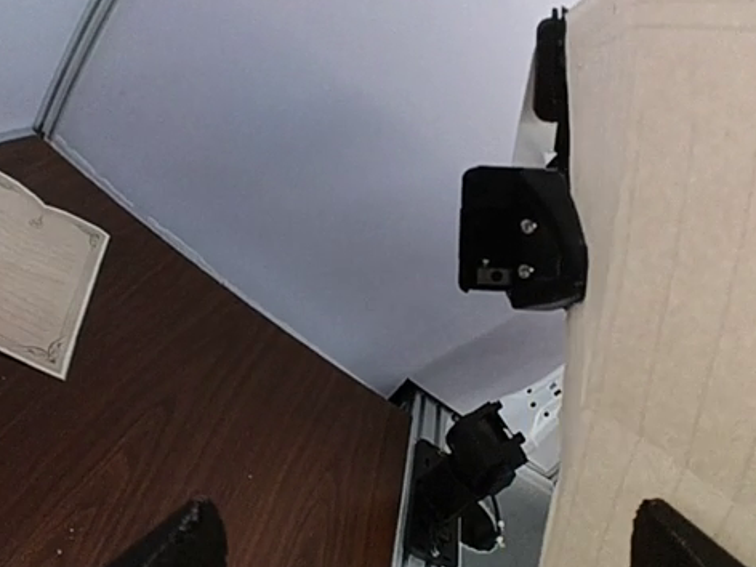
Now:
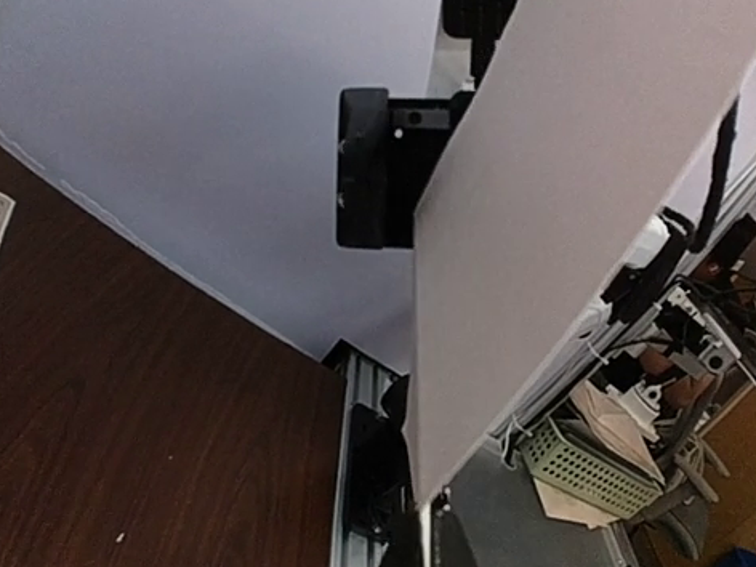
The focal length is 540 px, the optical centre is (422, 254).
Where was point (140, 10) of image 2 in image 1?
[231, 64]
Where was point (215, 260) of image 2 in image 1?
[293, 299]
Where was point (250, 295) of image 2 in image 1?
[324, 334]
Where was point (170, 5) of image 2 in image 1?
[260, 62]
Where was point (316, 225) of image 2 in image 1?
[390, 272]
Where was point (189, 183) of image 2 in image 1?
[273, 227]
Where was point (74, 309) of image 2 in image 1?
[165, 337]
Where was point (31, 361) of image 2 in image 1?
[126, 381]
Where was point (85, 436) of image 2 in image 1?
[174, 452]
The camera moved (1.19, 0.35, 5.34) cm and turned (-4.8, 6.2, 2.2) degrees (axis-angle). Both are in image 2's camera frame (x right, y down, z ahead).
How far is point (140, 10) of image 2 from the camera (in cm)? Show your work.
Same point in image 1: (231, 64)
Lens distortion: too large to triangulate
Depth by eye ≈ 56.3 cm
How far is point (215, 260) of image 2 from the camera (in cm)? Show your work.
Same point in image 1: (293, 299)
Lens distortion: too large to triangulate
Depth by eye ≈ 69.7 cm
